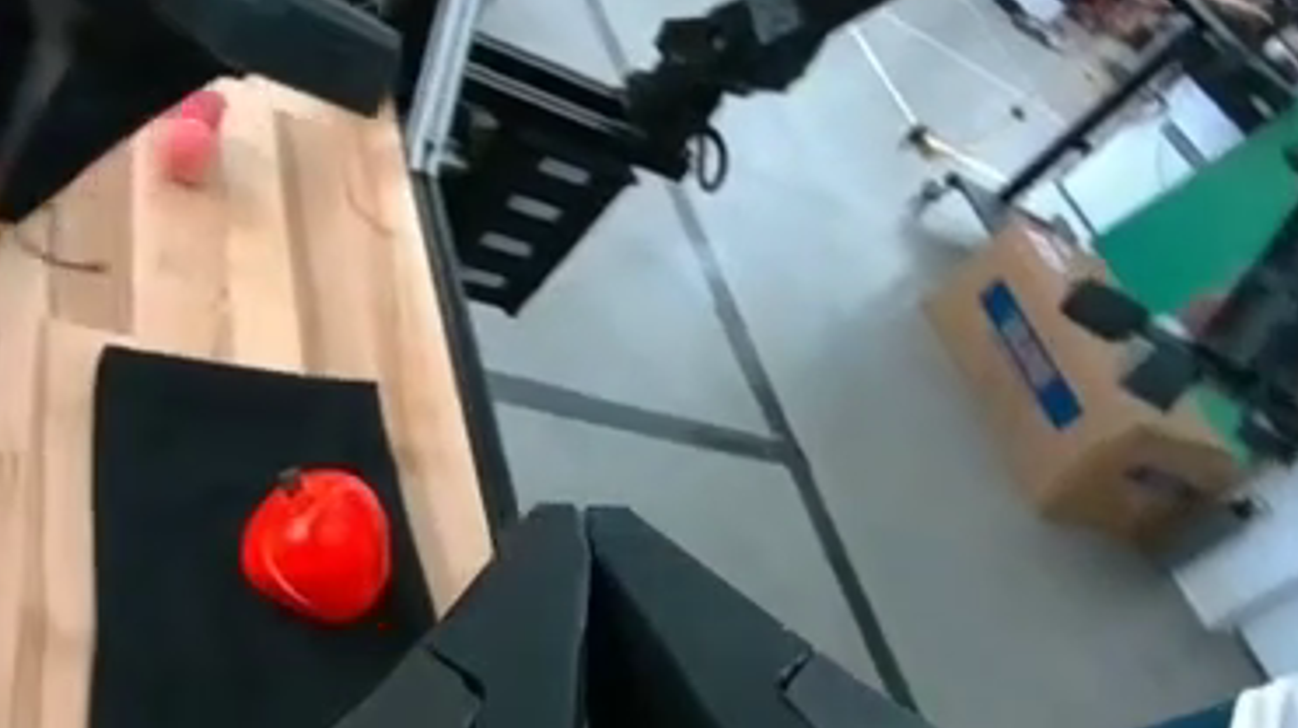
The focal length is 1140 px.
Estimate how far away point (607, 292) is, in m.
2.495
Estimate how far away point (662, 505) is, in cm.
212.8
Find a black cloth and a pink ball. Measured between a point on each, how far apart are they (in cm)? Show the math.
Black cloth: pixel (229, 677), depth: about 44.3 cm
Pink ball: pixel (190, 141), depth: about 61.7 cm
Offset in the image plane: about 25.2 cm
Depth offset = 61.7 - 44.3 = 17.4 cm
Total distance = sqrt(offset in the image plane^2 + depth offset^2) = sqrt(25.2^2 + 17.4^2) = 30.6 cm
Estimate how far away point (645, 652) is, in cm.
7.9
